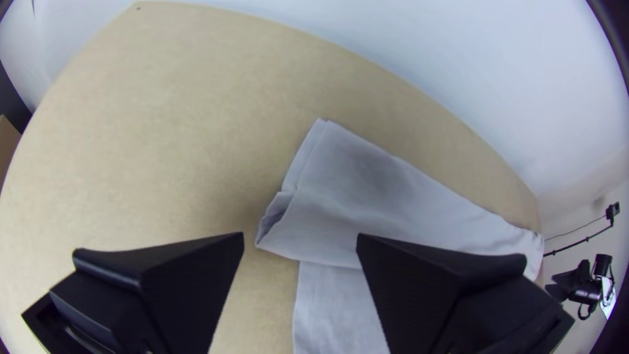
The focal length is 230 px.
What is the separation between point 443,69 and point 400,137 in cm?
18.4

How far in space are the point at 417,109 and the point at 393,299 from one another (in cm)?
28.0

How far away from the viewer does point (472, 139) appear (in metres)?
0.328

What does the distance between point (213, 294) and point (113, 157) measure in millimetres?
130

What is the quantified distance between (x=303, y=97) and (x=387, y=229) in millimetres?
141

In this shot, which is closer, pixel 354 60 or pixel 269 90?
pixel 269 90

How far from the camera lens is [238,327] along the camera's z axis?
0.388 ft

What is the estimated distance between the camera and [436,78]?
303 millimetres

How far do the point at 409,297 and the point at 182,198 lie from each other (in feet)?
0.457

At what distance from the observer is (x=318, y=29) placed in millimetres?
264

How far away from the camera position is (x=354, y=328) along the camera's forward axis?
14.1 centimetres

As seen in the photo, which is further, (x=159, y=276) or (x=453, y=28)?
(x=453, y=28)

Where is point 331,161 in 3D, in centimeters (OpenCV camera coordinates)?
(2.6, -1.5, 18.7)

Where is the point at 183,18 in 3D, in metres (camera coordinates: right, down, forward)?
(-0.141, -0.196, 0.195)

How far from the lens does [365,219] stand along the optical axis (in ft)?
0.582

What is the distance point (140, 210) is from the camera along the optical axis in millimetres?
122

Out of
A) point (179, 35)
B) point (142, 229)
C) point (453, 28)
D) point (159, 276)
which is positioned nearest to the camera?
point (159, 276)

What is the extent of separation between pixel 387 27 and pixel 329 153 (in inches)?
8.48

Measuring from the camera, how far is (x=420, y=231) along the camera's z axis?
195 millimetres

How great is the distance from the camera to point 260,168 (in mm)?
163

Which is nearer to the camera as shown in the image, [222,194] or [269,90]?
[222,194]

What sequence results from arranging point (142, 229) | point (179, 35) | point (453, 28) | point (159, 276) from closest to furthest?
point (159, 276), point (142, 229), point (179, 35), point (453, 28)

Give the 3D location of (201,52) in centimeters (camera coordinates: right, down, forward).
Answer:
(-9.8, -12.7, 18.4)
